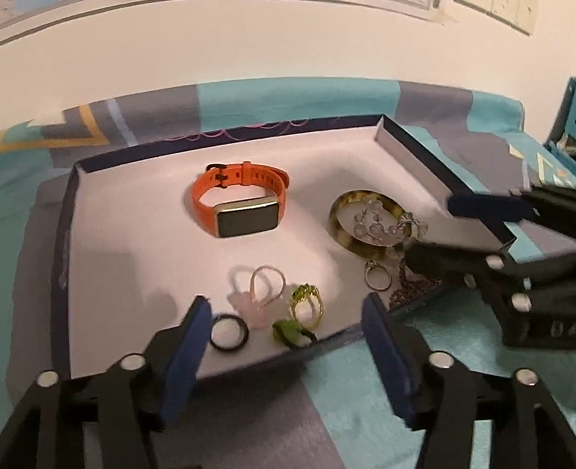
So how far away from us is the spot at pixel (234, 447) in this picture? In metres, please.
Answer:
The depth is 0.119 m.
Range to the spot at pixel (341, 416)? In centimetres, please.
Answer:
I'd say 13.5 cm.
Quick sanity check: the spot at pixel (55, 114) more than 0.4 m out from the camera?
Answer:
no
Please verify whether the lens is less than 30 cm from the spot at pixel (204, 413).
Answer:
yes
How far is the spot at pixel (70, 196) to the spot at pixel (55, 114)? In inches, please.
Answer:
It comes to 5.2 in.
